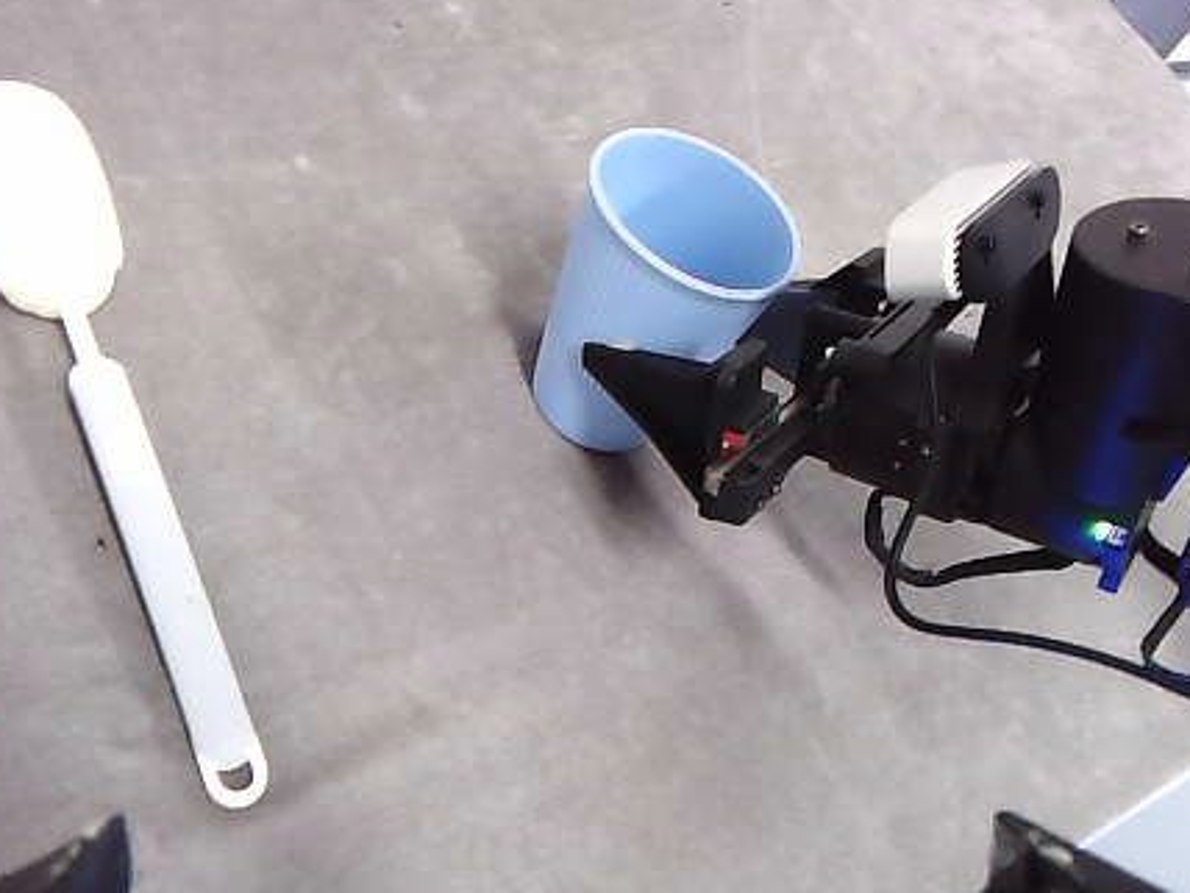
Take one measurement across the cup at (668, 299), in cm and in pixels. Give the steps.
Physical size ~ 7.5 cm
Opposite edges: (559, 270), (752, 323)
Size in pixels = sqrt((752 - 559)**2 + (323 - 270)**2) = 200 px
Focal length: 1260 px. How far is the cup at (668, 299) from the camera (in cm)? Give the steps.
Distance from the camera = focal length * physical size / size in pixels = 1260 * 7.5 / 200 = 47.2 cm
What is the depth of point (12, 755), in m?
0.38
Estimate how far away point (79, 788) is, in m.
0.38
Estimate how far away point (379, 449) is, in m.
0.49
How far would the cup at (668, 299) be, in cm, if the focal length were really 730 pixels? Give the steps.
Distance from the camera = focal length * physical size / size in pixels = 730 * 7.5 / 200 = 27.4 cm
